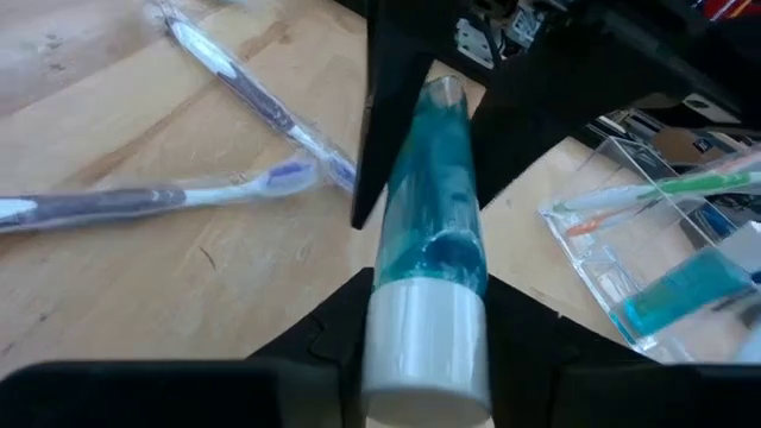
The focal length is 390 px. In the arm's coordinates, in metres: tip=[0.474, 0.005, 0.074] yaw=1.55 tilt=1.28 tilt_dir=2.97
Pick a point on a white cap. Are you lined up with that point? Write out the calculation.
White cap: pixel (425, 339)
Spot straight below the gripper: (419, 281)
Error right in the image ≈ -0.013 m
Error up in the image ≈ -0.035 m
Image right, in the arm's axes = (cos(yaw), sin(yaw)) = (cos(1.55), sin(1.55)) = (0.021, 1.000)
Image up, in the arm's axes = (-sin(yaw), cos(yaw)) = (-1.000, 0.021)
Move = error right × image right + error up × image up = -0.013 × (0.021, 1.000) + (-0.035) × (-1.000, 0.021) = (0.035, -0.014) m
New position = tip + move = (0.474, 0.005) + (0.035, -0.014) = (0.509, -0.009) m
Length of the move = √(0.035² + (-0.014)²) = 0.038 m
Lined up (within 0.02 m)? 0.038 ≥ 0.02, so no
